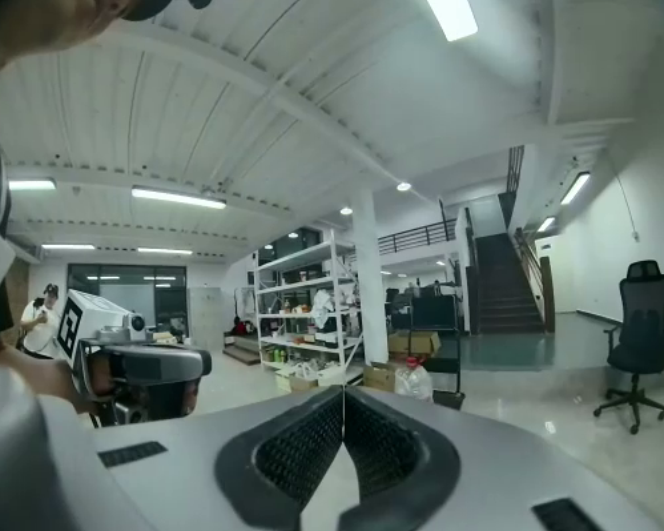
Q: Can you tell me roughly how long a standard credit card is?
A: A standard credit card is about 8.6 centimetres long.
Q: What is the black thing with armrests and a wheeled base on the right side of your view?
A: An office chair
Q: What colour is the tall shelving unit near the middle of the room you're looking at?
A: White
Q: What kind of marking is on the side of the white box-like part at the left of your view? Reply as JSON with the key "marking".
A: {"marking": "black and white square marker"}
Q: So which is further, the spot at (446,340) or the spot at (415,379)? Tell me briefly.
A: The spot at (446,340) is deeper.
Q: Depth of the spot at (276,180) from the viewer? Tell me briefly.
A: Close to 9.1ft.
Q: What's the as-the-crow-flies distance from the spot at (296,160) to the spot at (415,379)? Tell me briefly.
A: It's about 8.7ft.
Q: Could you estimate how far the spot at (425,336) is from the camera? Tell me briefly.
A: Approximately 7.7ft.
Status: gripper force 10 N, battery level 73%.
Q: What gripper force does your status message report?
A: 10 N
